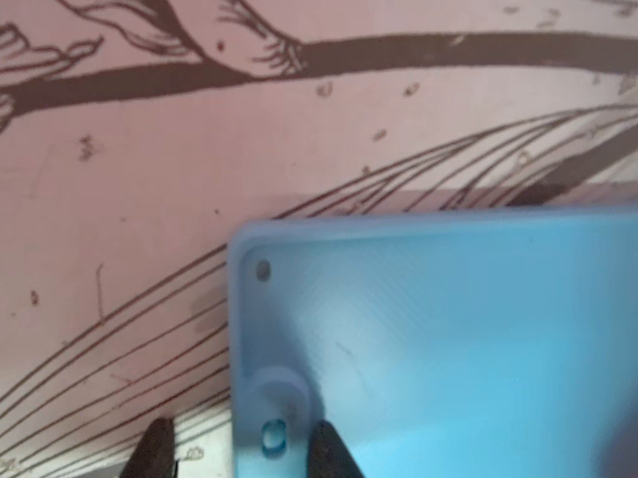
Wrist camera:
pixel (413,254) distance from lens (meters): 0.087
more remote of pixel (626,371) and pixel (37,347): pixel (626,371)
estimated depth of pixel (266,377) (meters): 0.088
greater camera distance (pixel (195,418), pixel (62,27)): pixel (195,418)
